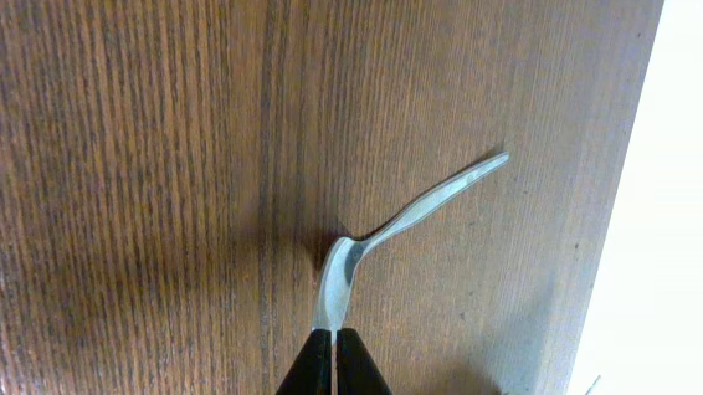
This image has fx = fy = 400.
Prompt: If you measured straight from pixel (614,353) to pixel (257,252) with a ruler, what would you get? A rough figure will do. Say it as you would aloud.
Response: Eighteen inches.

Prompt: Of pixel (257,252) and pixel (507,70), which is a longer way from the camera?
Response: Pixel (507,70).

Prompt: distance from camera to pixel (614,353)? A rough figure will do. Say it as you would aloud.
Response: Seventeen inches.

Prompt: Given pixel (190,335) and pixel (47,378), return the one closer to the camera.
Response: Pixel (47,378).

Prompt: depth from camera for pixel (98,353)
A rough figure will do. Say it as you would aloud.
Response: Three inches.

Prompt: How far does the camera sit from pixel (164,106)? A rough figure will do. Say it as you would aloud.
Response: Three inches.

